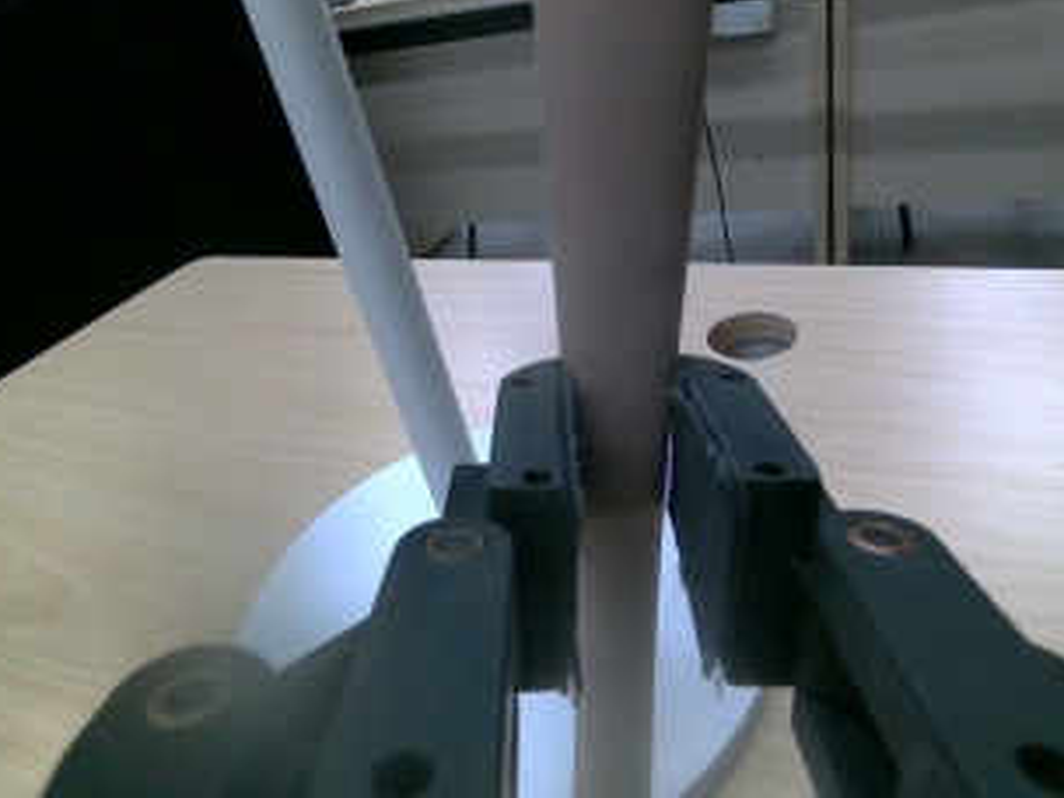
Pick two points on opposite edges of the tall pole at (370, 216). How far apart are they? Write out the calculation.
True span ≈ 1.9 cm
Endpoints: (329, 232), (394, 208)
Span in the image = sqrt((394 - 329)^2 + (232 - 208)^2) = 69 px
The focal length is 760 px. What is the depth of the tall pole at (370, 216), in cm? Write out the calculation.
Distance from the camera = focal length * true span / span in the image = 760 * 1.9 / 69 = 20.9 cm
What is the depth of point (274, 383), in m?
0.49
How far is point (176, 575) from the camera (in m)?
0.36
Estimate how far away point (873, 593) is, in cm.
6.3
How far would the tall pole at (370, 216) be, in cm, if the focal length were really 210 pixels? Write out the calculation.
Distance from the camera = focal length * true span / span in the image = 210 * 1.9 / 69 = 5.8 cm
